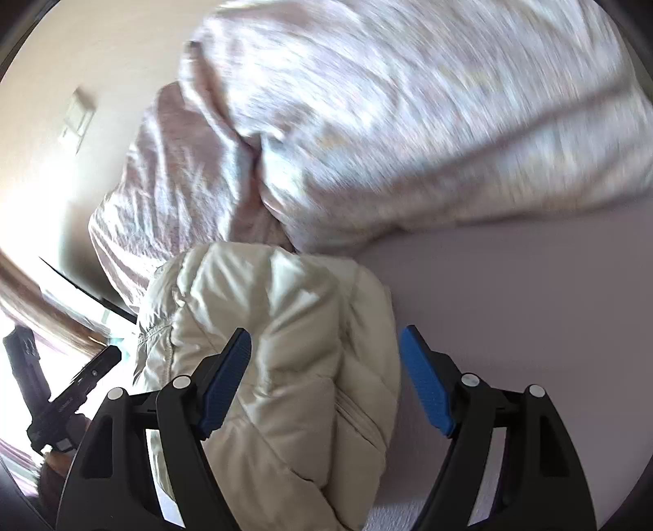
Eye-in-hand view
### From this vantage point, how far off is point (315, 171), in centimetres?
24.2 centimetres

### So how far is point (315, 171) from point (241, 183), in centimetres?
10.4 centimetres

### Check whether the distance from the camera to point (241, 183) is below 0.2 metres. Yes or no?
no

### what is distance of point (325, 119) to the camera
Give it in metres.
0.218 metres

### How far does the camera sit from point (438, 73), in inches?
5.8 inches

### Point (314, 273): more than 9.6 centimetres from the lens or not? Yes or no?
yes

